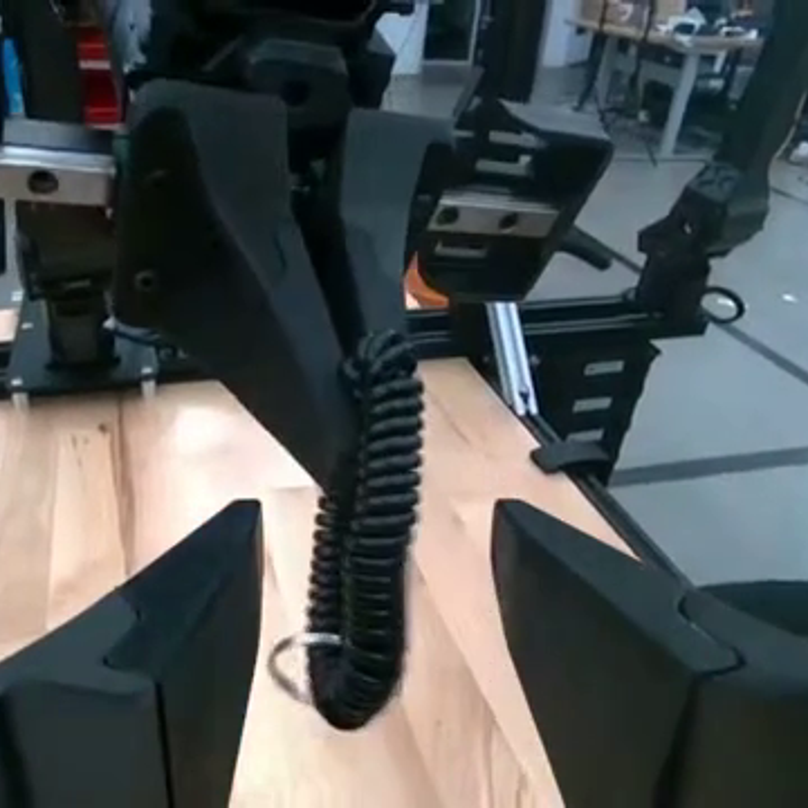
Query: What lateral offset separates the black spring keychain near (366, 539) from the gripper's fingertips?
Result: Left by 0.2 cm
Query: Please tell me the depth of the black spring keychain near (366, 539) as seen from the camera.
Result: 11.6 cm
